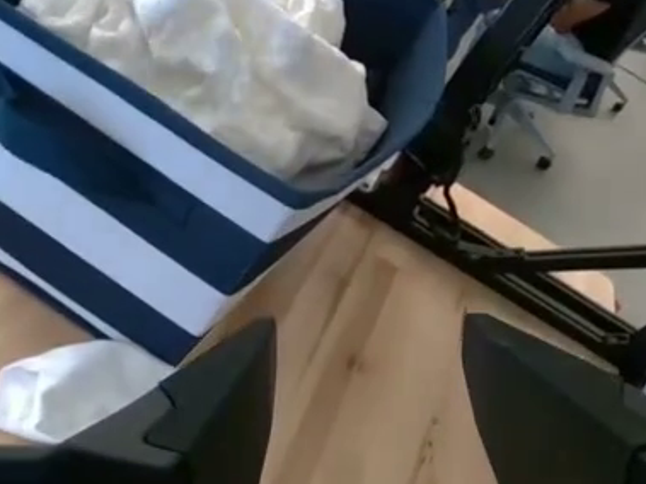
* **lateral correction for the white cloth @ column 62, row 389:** left
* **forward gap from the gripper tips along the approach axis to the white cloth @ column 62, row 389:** 24.1 centimetres
